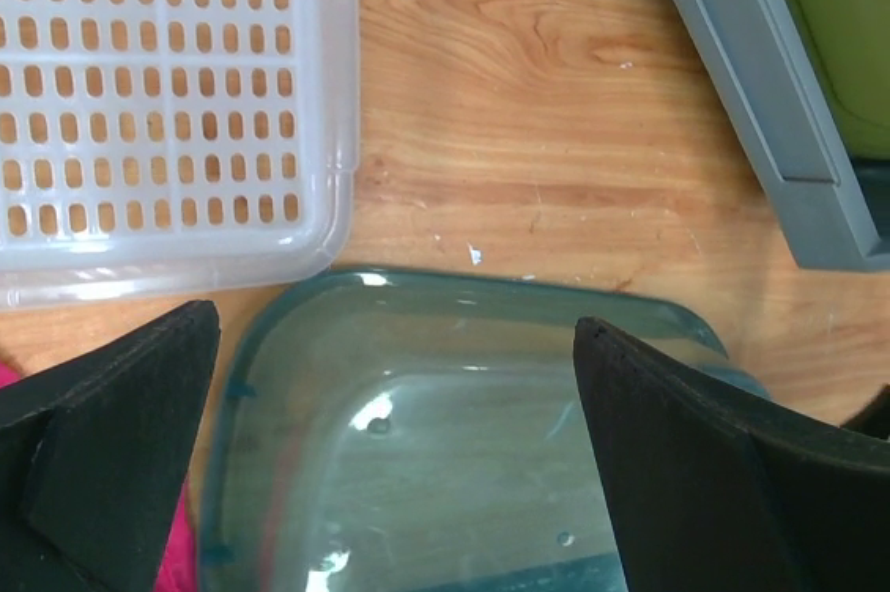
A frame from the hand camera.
The forward distance from the fingertips along the gripper's pointing direction to the large container at column 433, row 458 is 6.7 cm.
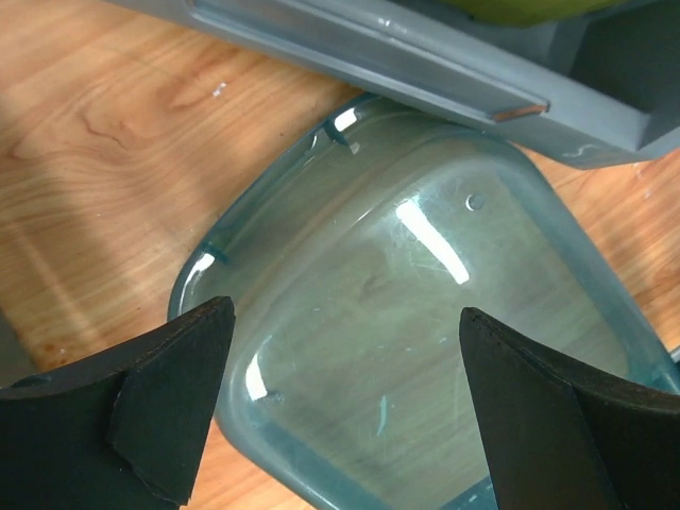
The forward distance from the fingertips along the gripper's pointing direction to the grey bin at column 425, row 53 is 8.4 cm.
